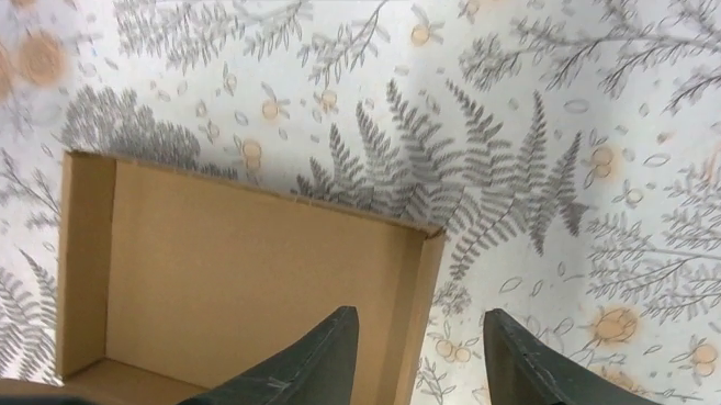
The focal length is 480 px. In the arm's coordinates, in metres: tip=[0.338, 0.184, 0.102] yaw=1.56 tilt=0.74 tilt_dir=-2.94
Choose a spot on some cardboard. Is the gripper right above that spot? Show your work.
Cardboard: at (210, 263)
Going straight down, the gripper lands at: (458, 263)
Gap right in the image ≈ -0.145 m
Gap up in the image ≈ -0.004 m
Image right, in the arm's axes = (cos(yaw), sin(yaw)) = (cos(1.56), sin(1.56)) = (0.011, 1.000)
Image up, in the arm's axes = (-sin(yaw), cos(yaw)) = (-1.000, 0.011)
Move = gap right × image right + gap up × image up = -0.145 × (0.011, 1.000) + (-0.004) × (-1.000, 0.011) = (0.002, -0.145) m
Target = tip + move = (0.338, 0.184) + (0.002, -0.145) = (0.340, 0.039) m
Distance to move = √(0.002² + (-0.145)²) = 0.145 m
Lined up (within 0.02 m)? 0.145 ≥ 0.02, so no
